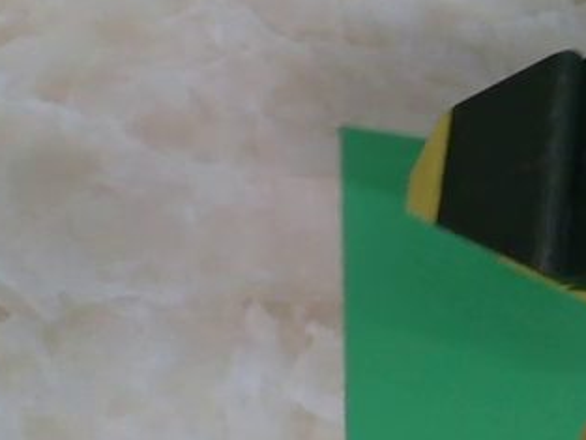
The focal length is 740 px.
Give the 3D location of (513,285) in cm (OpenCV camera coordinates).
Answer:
(8.4, 2.5, 29.7)

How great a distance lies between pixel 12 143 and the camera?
245mm

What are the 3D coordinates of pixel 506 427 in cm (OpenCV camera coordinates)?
(7.5, 7.4, 27.6)

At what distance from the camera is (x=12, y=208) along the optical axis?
239 millimetres

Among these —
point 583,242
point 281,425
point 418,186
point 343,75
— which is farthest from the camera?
point 343,75

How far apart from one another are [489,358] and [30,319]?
0.165 m

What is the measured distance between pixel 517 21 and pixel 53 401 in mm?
257

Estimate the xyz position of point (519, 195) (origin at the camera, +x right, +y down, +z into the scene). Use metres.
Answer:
(0.055, -0.006, 0.188)

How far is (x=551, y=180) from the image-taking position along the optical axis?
183 millimetres

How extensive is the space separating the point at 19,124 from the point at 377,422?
0.161 meters

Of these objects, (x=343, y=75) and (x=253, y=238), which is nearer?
(x=253, y=238)

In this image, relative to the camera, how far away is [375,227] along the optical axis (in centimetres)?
28.3

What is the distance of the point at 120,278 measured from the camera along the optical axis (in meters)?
0.244

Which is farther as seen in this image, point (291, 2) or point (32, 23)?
point (291, 2)

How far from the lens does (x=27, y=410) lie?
22.2 centimetres

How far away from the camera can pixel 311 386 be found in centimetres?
25.6

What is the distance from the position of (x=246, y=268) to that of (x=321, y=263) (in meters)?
0.028

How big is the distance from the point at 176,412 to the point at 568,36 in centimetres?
24.6

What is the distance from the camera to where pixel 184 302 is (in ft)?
0.819

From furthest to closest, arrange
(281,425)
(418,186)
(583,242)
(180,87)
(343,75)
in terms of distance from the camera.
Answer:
(343,75), (180,87), (281,425), (418,186), (583,242)

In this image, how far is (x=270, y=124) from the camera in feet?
0.926

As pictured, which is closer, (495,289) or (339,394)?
(339,394)

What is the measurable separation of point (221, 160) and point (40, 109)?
0.068 metres
